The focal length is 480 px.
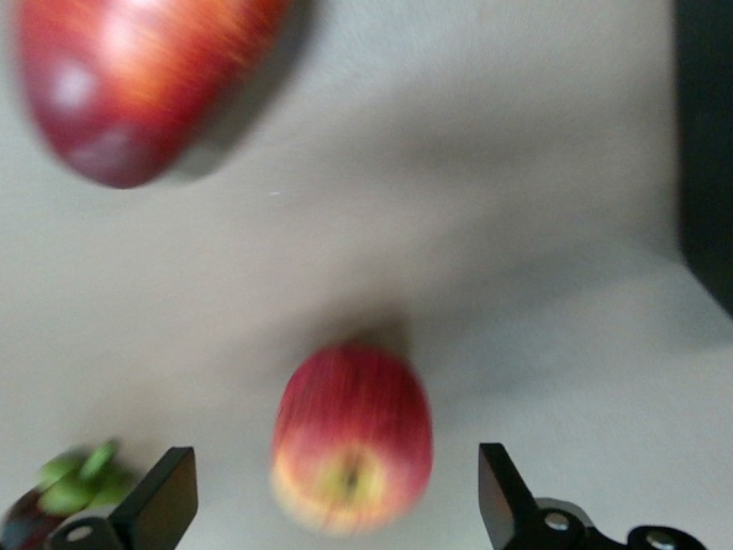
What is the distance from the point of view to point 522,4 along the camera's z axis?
0.543ft

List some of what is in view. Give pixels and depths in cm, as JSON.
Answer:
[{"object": "dark mangosteen", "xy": [58, 500], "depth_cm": 25.0}, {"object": "blurred apple", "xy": [353, 439], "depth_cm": 18.0}, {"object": "red-yellow mango", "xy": [144, 67], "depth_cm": 13.1}]

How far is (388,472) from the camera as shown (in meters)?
0.180

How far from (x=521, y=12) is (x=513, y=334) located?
0.134 meters

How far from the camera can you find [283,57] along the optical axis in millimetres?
178

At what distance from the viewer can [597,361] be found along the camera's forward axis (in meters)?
0.225

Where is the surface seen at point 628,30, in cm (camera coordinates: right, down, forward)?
(9.2, -8.6, 16.6)

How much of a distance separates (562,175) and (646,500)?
0.195m

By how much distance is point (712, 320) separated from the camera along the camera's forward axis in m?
0.211

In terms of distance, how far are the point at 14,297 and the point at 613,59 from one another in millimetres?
286

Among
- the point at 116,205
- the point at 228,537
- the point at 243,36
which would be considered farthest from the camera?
the point at 228,537

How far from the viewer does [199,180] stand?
20.2cm

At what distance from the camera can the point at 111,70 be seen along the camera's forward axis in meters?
0.131

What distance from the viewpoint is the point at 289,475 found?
0.193 m

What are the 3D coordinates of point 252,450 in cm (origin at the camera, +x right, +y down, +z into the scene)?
(-6.4, 9.9, 26.9)

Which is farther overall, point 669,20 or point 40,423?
point 40,423

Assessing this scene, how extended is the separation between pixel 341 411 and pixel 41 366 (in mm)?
178

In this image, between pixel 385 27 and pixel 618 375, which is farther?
pixel 618 375
